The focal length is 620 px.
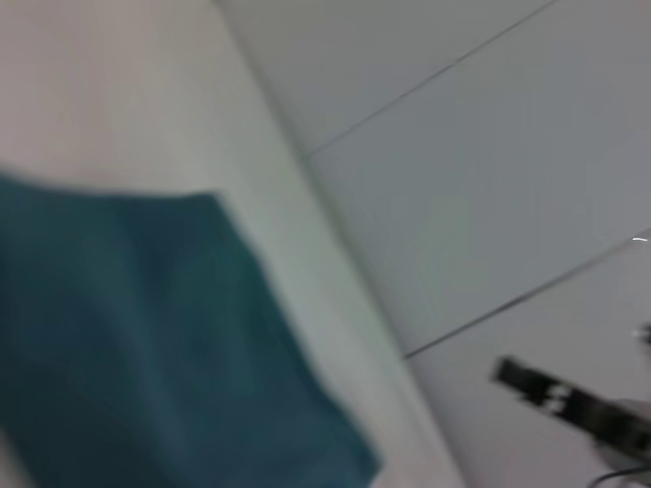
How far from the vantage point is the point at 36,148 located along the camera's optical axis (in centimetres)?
34.2

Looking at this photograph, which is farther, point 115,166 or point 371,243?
point 371,243

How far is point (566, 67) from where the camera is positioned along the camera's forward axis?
929mm

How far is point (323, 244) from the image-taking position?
91.2 centimetres

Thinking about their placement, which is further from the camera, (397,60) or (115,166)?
(397,60)

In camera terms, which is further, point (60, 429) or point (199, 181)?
point (199, 181)

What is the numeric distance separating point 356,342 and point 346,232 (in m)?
0.276

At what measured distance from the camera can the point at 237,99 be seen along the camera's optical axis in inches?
36.30

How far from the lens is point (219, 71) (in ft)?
2.972

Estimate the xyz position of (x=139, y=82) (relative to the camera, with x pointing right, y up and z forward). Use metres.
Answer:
(-0.161, 0.149, 0.561)

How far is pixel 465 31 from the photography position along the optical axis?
99.8 centimetres

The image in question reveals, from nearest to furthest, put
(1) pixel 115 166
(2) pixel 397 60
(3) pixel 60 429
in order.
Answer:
1. (3) pixel 60 429
2. (1) pixel 115 166
3. (2) pixel 397 60

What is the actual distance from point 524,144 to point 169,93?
0.544 m

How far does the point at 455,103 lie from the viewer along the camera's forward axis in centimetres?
97.8

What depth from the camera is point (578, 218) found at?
87.6 centimetres

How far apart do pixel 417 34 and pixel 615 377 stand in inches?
23.92

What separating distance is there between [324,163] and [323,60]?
0.621 feet

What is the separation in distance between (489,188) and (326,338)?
16.35 inches

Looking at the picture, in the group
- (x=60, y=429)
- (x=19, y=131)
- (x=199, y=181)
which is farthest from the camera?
(x=199, y=181)

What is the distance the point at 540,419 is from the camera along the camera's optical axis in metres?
0.842

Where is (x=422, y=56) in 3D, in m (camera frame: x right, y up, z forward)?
(0.168, 0.314, 1.016)

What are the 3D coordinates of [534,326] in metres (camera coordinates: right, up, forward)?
(0.299, -0.109, 0.868)

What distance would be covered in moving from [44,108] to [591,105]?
77.7 centimetres
